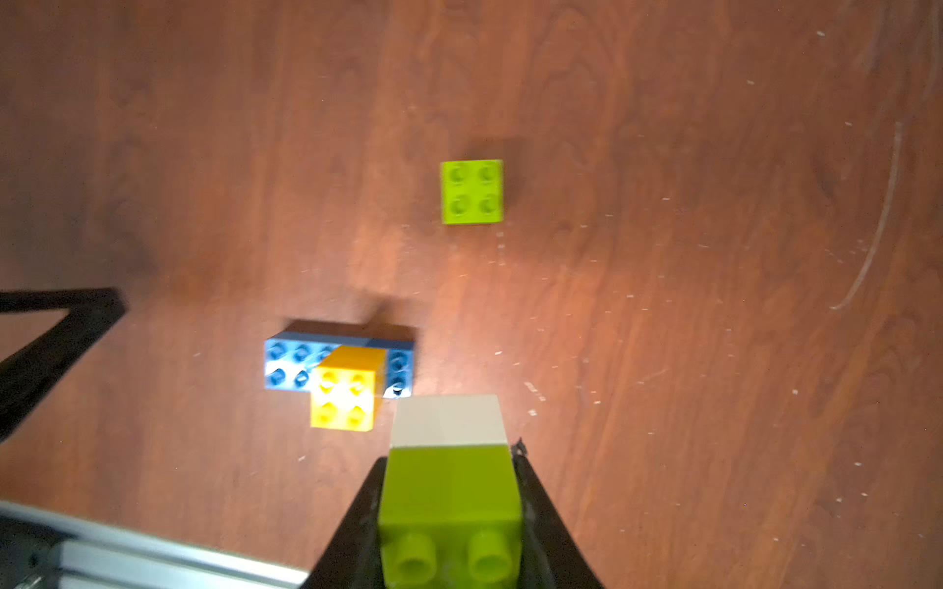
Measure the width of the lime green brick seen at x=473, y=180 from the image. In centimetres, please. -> 3.3
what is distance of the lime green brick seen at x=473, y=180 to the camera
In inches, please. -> 7.0
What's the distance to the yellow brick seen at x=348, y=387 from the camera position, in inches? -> 6.9
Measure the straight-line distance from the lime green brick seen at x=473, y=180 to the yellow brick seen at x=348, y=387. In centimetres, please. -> 12.2
